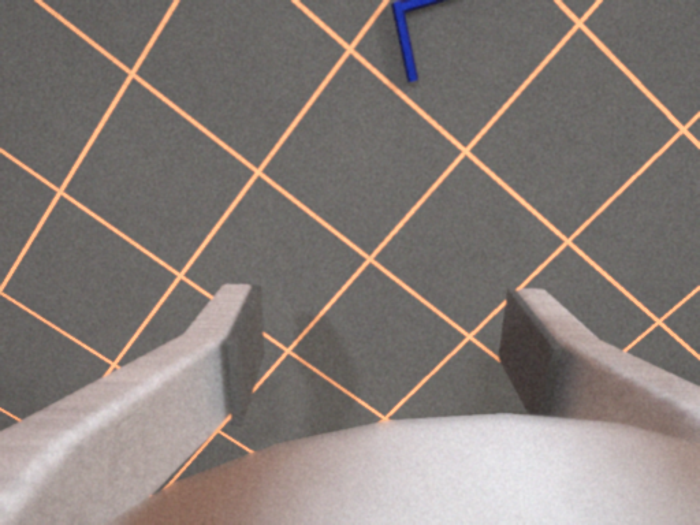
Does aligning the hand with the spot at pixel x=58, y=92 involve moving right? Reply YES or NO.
NO
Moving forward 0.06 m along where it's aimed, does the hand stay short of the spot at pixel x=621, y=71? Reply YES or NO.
NO
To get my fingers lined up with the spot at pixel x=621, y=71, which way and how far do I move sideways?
71 mm right or so.
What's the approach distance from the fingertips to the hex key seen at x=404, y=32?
The hex key seen at x=404, y=32: 35 mm.
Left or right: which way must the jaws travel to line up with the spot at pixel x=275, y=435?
Hmm, left.
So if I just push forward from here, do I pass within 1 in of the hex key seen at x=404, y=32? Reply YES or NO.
NO
